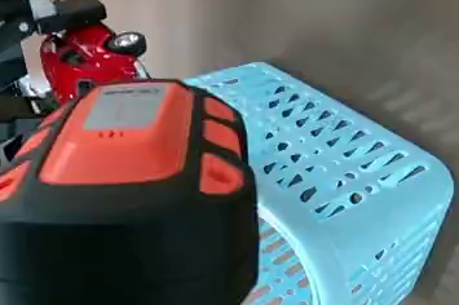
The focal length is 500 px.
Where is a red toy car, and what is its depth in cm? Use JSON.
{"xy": [89, 56], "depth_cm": 26.6}
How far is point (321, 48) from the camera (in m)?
0.477
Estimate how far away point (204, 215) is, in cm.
10.2
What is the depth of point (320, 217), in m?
0.350
